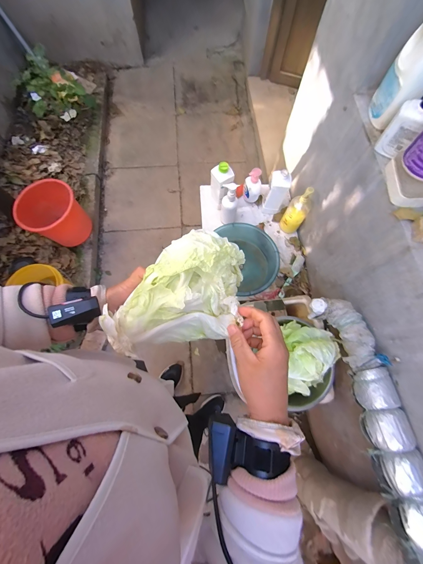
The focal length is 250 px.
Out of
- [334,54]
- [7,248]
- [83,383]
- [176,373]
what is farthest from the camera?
[7,248]

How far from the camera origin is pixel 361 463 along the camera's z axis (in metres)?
0.78

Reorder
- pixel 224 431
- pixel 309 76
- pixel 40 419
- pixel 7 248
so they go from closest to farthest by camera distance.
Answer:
pixel 40 419 < pixel 224 431 < pixel 309 76 < pixel 7 248

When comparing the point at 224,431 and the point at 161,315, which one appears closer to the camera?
the point at 224,431

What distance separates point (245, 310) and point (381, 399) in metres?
0.49

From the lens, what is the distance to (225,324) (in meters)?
0.36

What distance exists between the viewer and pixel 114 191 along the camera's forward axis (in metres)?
1.65

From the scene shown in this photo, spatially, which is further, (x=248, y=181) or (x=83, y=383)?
(x=248, y=181)

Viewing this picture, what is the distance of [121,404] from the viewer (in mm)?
285

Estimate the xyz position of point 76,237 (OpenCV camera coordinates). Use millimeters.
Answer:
(-824, -271, 1498)

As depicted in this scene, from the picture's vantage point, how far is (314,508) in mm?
818

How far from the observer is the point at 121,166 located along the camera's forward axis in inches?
66.62

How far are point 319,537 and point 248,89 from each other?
2677 millimetres

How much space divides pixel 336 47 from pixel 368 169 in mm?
411

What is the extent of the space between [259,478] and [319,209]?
0.91 m

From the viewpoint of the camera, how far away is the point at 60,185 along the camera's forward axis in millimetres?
1286

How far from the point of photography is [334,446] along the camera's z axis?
0.94m

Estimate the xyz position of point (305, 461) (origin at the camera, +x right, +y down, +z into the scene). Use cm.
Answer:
(41.0, 78.5, 107.6)

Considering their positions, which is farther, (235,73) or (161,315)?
(235,73)

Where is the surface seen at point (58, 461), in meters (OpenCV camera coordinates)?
(-0.121, 0.142, 0.195)

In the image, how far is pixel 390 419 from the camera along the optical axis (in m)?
0.57

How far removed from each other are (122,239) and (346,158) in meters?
1.24

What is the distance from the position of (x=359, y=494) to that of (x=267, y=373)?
73.4 centimetres
